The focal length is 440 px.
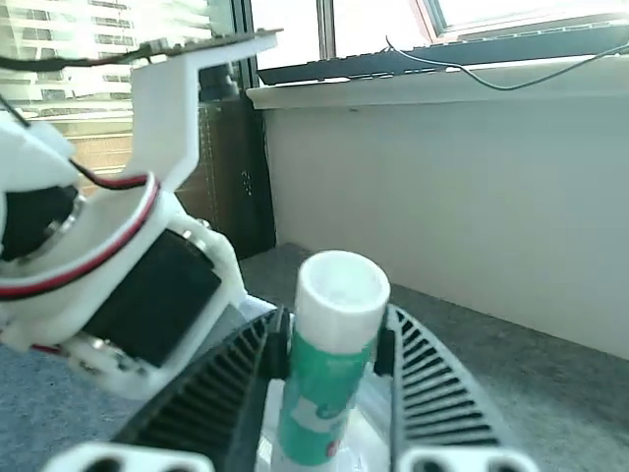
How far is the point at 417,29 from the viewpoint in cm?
93.7

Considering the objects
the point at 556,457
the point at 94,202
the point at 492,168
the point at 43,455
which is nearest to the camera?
the point at 94,202

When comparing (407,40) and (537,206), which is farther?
(407,40)

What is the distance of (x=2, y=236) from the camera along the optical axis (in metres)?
0.112

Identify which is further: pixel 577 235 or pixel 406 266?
pixel 406 266

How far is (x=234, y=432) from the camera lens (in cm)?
8.4

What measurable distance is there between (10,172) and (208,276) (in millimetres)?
61

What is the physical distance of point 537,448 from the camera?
0.320m

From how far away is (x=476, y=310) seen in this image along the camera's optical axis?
0.521 m

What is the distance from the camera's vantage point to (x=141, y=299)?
13.1 cm

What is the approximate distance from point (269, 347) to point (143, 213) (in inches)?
2.07

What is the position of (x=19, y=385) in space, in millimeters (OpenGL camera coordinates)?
(-309, -151, -445)

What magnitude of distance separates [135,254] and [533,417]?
34.0cm

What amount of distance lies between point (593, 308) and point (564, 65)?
225 mm

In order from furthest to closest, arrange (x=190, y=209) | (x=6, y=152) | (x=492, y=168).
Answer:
(x=190, y=209) > (x=492, y=168) > (x=6, y=152)

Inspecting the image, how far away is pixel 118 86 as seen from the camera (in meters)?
0.622

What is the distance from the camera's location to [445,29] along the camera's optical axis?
3.080 ft

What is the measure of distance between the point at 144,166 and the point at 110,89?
0.563 metres

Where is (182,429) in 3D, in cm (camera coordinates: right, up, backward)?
(-2.7, -3.6, -8.2)

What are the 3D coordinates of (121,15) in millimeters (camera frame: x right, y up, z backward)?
(-275, 296, -596)

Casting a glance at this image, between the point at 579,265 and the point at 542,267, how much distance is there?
0.036m

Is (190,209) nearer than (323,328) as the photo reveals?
No

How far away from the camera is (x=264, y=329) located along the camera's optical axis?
4.59 inches
